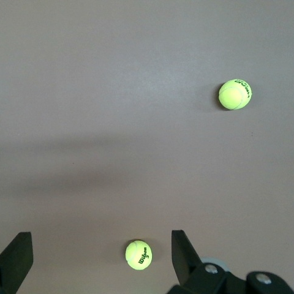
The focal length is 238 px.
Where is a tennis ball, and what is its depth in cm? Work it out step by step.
Location: (139, 253)
Opposite edges: (125, 255), (152, 255)
Span in pixels = 152 - 125 = 27 px
Actual span ≈ 6.8 cm
Distance from the camera = focal length × actual span / span in pixels = 238 × 6.8 / 27 = 59.9 cm
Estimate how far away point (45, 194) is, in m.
0.622
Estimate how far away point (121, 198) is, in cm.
61.8
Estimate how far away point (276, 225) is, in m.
0.618
